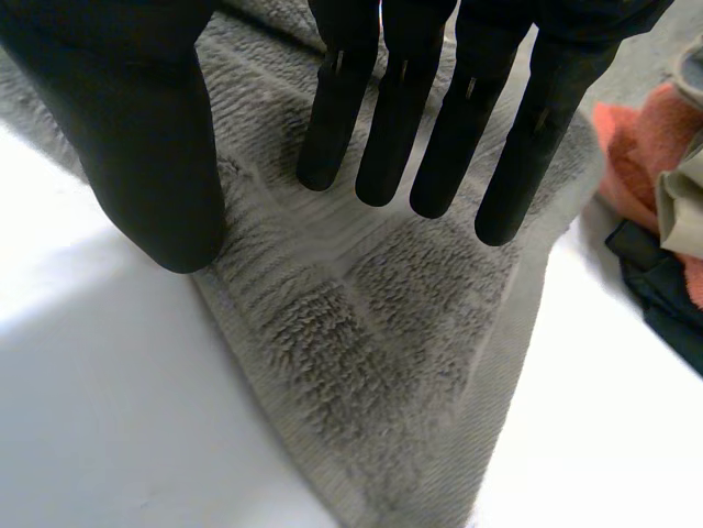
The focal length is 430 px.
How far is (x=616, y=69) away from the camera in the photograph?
535mm

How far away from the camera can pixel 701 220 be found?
0.20 metres

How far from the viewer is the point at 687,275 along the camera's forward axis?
0.22 m

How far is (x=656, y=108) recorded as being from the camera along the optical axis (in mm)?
296

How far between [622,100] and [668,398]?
0.48 meters

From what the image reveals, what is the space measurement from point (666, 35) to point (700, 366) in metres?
0.46

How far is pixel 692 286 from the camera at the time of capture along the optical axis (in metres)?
0.21

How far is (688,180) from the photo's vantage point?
0.20 meters

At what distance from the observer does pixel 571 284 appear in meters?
0.23

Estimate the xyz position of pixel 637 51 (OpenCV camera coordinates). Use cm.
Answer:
(35.1, -25.3, 51.8)

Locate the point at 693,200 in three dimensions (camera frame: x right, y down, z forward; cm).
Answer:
(16.0, -2.8, 19.8)

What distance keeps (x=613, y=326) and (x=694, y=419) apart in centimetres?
5.2

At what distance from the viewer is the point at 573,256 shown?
25.6cm

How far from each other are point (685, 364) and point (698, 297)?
38mm

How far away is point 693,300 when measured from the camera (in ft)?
0.71

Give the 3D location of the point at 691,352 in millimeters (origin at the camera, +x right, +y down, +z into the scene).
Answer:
(180, 48, 225)
